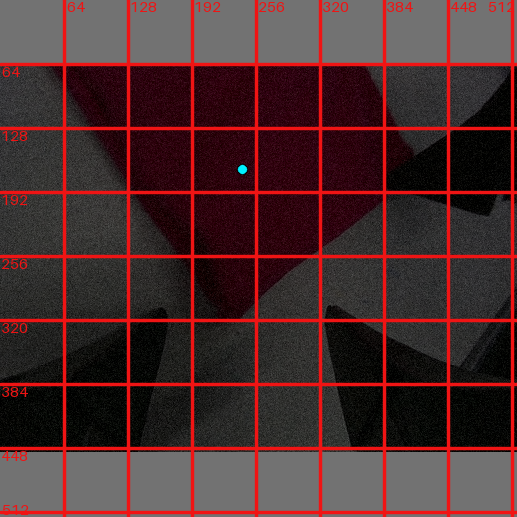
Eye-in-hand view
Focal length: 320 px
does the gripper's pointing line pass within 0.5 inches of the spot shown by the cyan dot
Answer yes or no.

No

